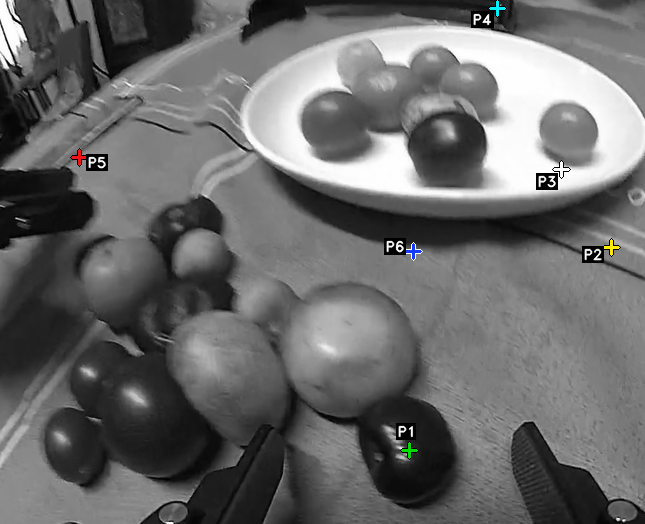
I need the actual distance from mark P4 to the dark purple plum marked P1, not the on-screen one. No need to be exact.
Approximately 50 cm.

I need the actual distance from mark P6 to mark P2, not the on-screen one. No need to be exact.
~9 cm

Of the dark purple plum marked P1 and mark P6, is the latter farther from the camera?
Yes.

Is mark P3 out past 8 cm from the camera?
Yes.

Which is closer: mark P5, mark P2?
Mark P2, I think.

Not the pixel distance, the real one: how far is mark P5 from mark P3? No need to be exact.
Around 41 cm, point to point.

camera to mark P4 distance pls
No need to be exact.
39 cm.

